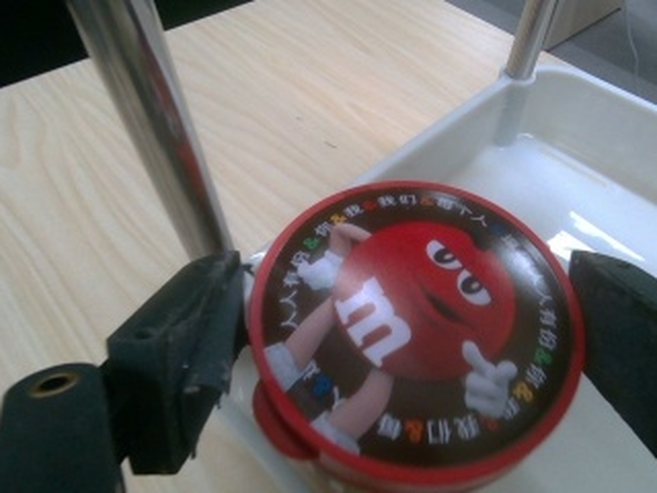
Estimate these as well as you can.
> Who's closer to the camera, point [155, 339] or point [612, 27]?
Point [155, 339].
> What's the length of the vector from point [612, 27] to point [144, 66]? Round it.
202 centimeters.
> Say whether point [70, 216] sits closer to the lens than point [144, 66] does. Yes or no?
No.
> I'm trying to tell which is farther from the camera, point [528, 253] or point [399, 58].
Point [399, 58].
> What is the depth value of point [364, 327]? Round it.
8 centimeters.
